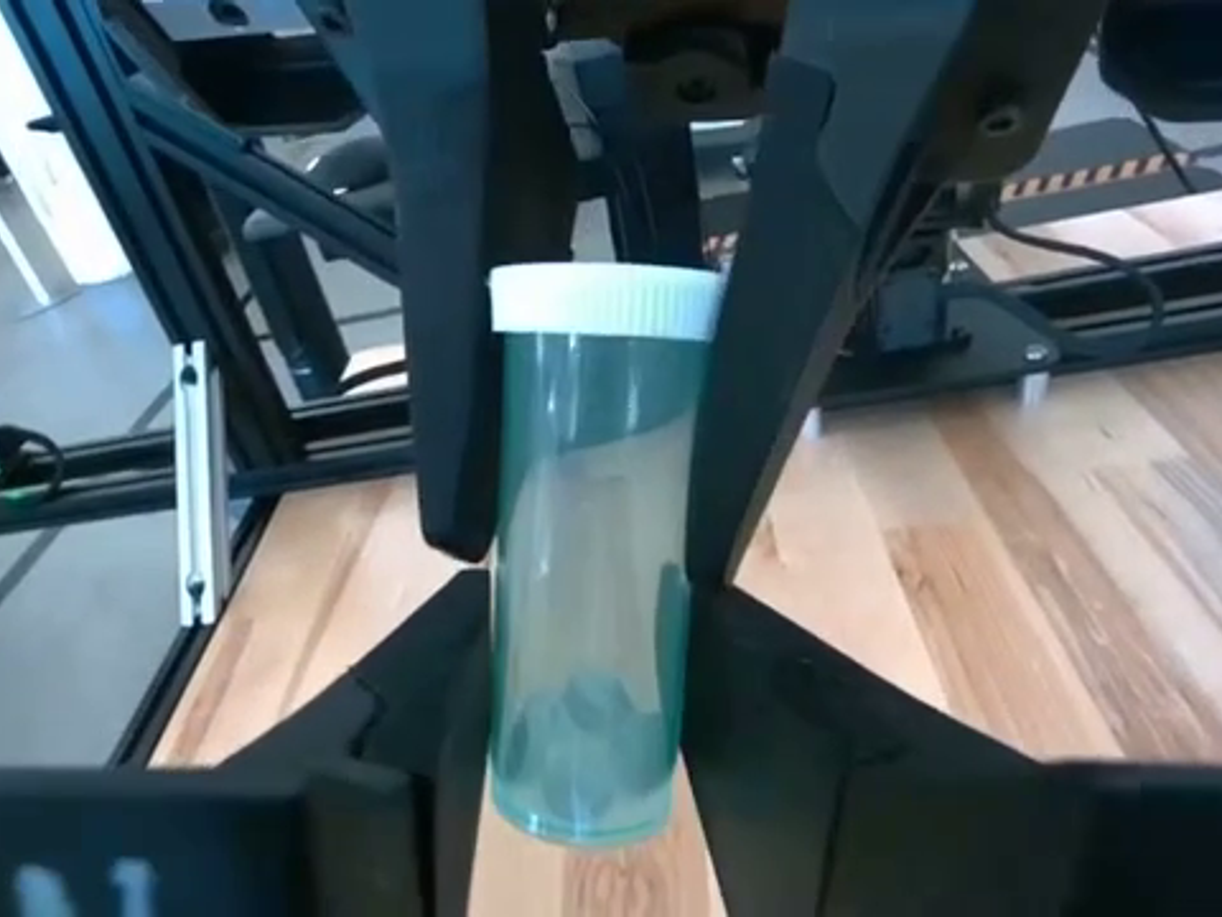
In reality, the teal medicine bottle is 2.0 cm wide.
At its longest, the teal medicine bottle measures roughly 6.0 cm.
